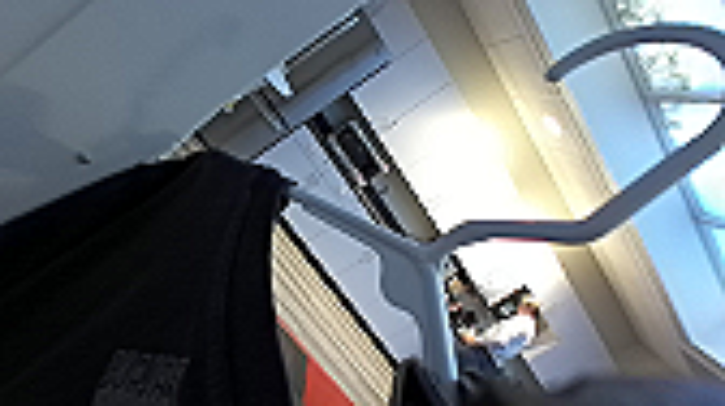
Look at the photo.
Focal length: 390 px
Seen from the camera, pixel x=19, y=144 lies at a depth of 251mm.
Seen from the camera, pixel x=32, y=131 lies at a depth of 249mm.
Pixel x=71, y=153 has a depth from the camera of 259mm.
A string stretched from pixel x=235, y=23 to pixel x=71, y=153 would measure 141mm.
